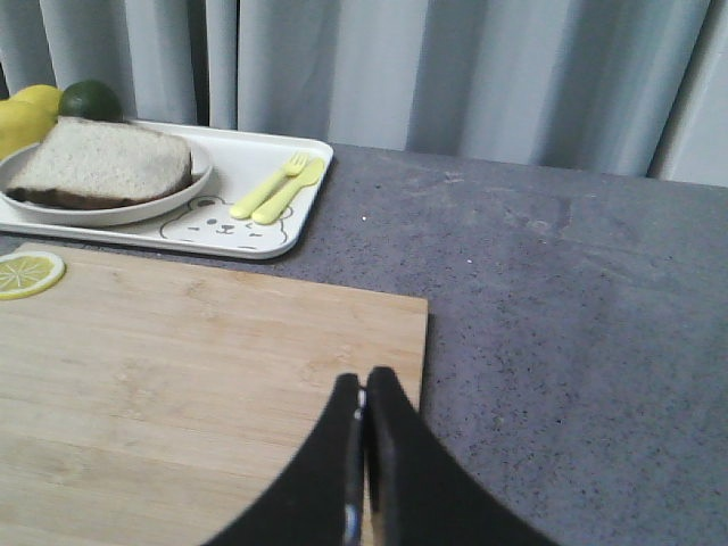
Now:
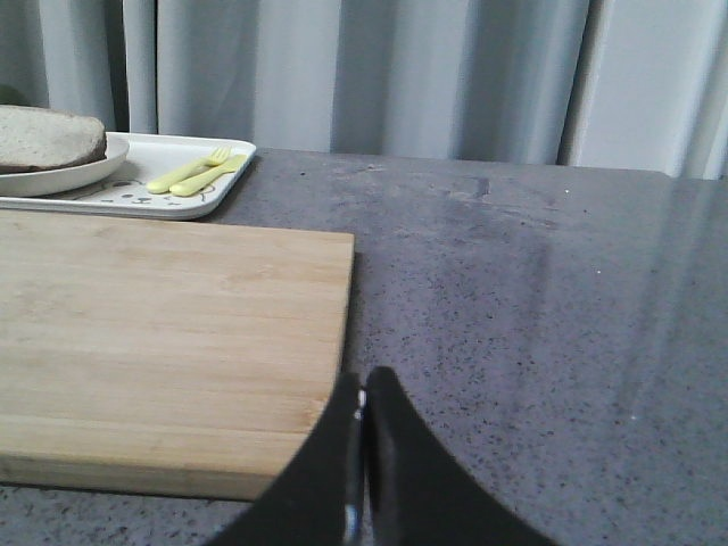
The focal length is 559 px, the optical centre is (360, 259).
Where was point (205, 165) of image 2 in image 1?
[284, 177]
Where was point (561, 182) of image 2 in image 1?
[649, 207]
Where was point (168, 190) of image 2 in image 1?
[250, 216]
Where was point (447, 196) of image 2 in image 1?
[525, 226]
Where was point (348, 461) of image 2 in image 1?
on the gripper
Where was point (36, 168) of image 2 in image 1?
[130, 201]
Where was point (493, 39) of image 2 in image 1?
[592, 38]
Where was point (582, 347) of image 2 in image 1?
[649, 472]
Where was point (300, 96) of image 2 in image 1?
[380, 90]
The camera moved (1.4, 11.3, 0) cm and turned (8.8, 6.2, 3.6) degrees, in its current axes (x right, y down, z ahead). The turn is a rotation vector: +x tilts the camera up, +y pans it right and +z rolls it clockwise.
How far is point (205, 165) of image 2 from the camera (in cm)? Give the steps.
Same point in image 1: (284, 177)
Lens distortion: small
With the camera's turn undone = (284, 177) rotated by (-8.8, -6.2, -3.6) degrees = (220, 270)
Parallax in y = 270 - 165 = 105 px
Pixels from centre = 270 - 259 = 11 px
Depth = (focal length * move down - pixels from centre * move ahead) / parallax = (559 * 11.3 - 11 * 0) / 105 = (6316.7 - 0) / 105 = 6316.7 / 105 = 60.2 cm
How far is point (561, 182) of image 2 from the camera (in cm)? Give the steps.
Same point in image 1: (649, 207)
Lens distortion: small
With the camera's turn undone = (649, 207) rotated by (-8.8, -6.2, -3.6) degrees = (574, 278)
Parallax in y = 278 - 182 = 96 px
Pixels from centre = 278 - 259 = 19 px
Depth = (focal length * move down - pixels from centre * move ahead) / parallax = (559 * 11.3 - 19 * 0) / 96 = (6316.7 - 0) / 96 = 6316.7 / 96 = 65.8 cm
